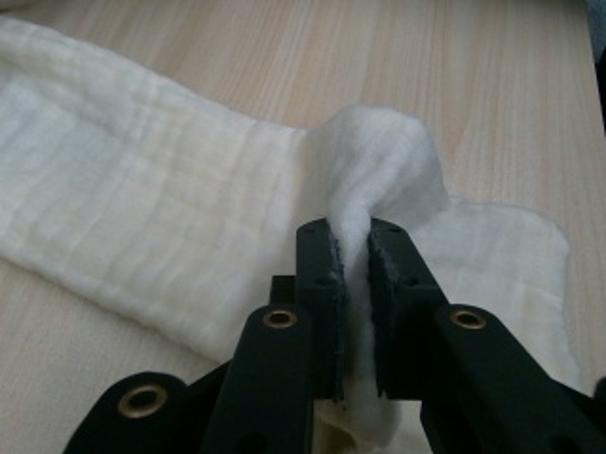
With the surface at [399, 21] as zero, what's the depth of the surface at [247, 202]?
-0.060 m
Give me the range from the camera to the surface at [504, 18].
0.200 m
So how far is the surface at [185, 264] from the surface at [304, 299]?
0.048 m
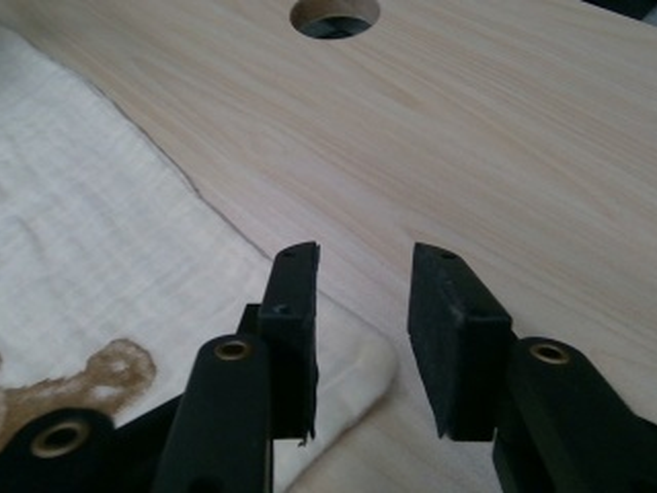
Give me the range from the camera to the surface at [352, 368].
0.145 m
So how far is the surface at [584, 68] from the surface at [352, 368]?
0.175 m
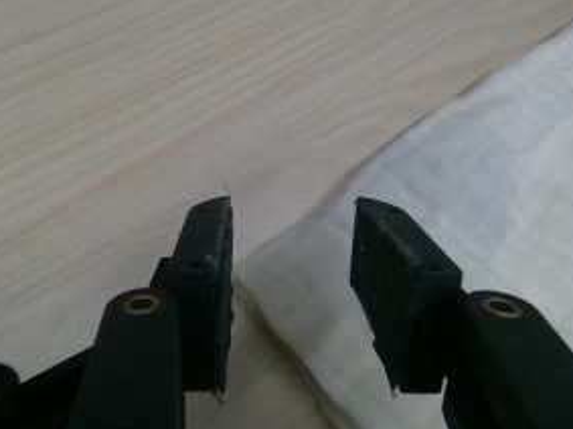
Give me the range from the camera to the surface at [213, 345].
0.075 m
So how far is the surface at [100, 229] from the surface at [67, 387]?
0.081 m
